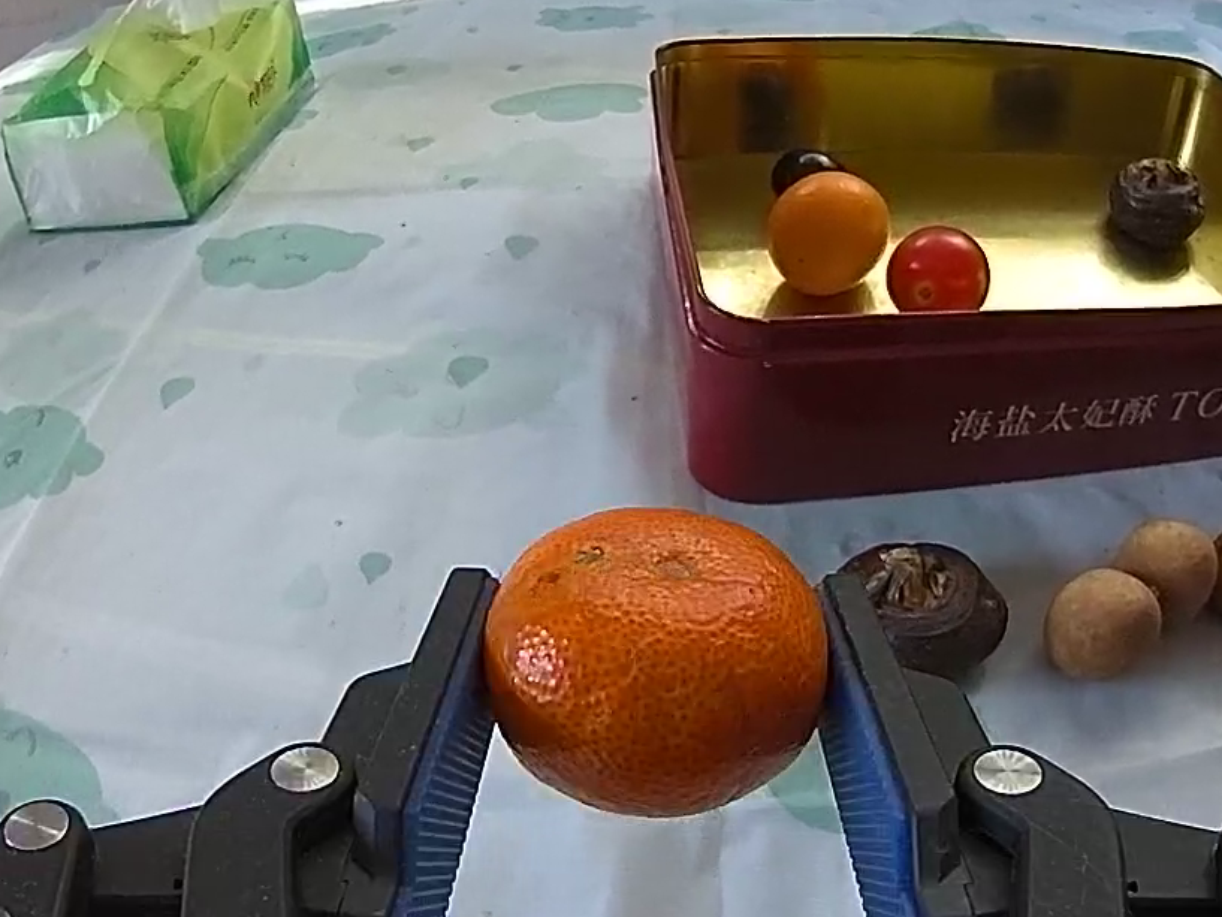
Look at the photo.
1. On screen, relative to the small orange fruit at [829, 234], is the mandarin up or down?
down
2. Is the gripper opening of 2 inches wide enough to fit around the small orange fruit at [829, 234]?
yes
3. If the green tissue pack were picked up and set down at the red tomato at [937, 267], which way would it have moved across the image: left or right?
right
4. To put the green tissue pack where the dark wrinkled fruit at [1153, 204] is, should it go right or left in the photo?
right
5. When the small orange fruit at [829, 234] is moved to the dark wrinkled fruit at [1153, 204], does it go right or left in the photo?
right
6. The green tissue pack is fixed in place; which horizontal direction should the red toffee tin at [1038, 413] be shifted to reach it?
left
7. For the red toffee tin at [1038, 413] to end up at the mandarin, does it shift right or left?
left
